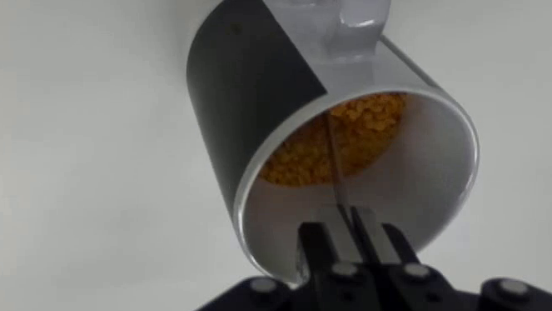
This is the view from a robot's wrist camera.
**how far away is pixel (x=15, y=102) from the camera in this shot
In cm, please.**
24.5 centimetres

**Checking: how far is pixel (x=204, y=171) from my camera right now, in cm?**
29.9 centimetres

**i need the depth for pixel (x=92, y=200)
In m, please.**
0.289 metres

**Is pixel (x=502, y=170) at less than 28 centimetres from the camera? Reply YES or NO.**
NO

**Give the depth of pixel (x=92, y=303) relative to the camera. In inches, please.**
13.1 inches

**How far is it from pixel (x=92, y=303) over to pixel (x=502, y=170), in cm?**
26.6 centimetres

